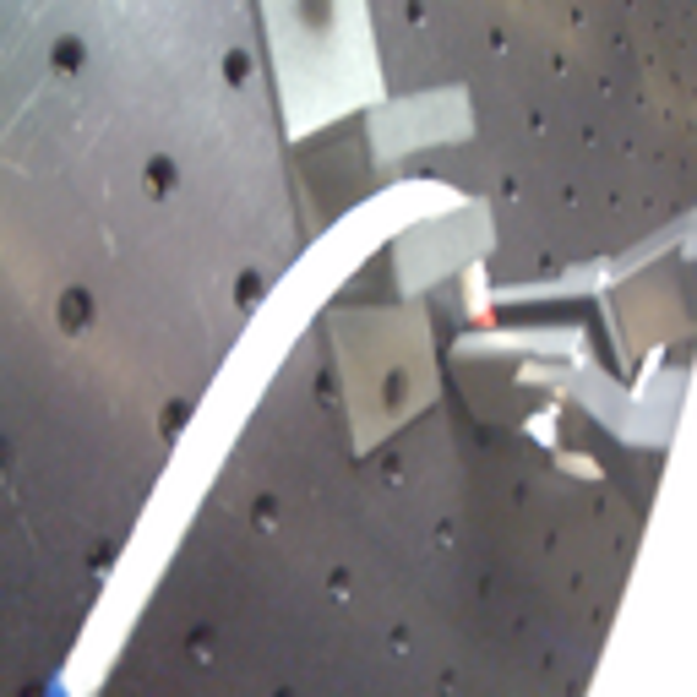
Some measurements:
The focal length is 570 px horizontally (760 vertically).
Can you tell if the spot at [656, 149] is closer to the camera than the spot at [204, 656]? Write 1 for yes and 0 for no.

0

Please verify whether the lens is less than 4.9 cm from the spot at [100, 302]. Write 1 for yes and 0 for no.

0

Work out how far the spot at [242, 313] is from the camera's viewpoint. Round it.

Around 11 cm

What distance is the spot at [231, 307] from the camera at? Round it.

Around 11 cm

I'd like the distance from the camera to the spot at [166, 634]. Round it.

Around 10 cm

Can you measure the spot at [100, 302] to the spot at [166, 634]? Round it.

Around 5 cm

